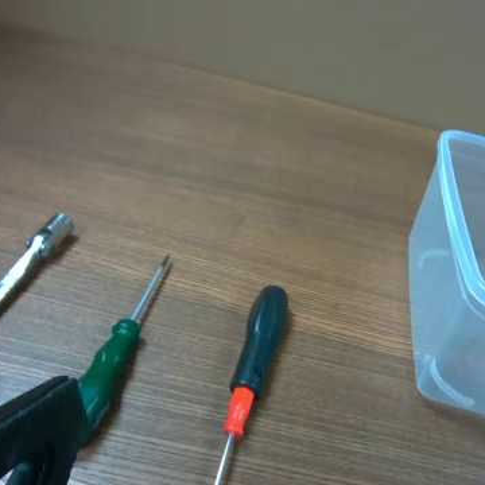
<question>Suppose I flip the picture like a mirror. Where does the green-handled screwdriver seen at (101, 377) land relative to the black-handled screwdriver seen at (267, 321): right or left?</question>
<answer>right</answer>
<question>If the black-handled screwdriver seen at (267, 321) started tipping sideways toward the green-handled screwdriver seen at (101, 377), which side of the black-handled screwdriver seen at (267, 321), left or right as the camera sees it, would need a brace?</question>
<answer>left</answer>
